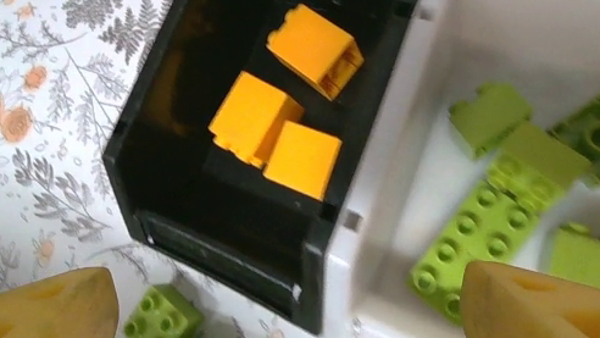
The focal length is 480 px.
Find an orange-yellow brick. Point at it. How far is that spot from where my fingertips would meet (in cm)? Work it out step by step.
Where the fingertips would meet: at (288, 287), depth ≈ 9.3 cm
Orange-yellow brick: at (301, 160), depth ≈ 24.2 cm
Ahead = object depth − fingertip depth = 24.2 − 9.3 = 14.9 cm
Right of the fingertips ≈ 0.8 cm
Down from the fingertips ≈ -0.8 cm
Straight-line distance = √(ahead² + right² + down²) = √(14.9² + 0.8² + (-0.8)²) = 14.9 cm
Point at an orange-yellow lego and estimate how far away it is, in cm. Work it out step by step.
Pixel: (318, 50)
Opposite edges: (284, 23), (351, 76)
Size in pixels = √((351 − 284)² + (76 − 23)²) = 85 px
Real size ≈ 4.9 cm
Distance from the camera = focal length × real size / size in pixels = 480 × 4.9 / 85 = 27.7 cm
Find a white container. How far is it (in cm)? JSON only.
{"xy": [567, 29], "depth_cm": 20.9}
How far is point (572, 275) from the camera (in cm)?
18.9
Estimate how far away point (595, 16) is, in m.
0.19
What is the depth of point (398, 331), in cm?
19.7
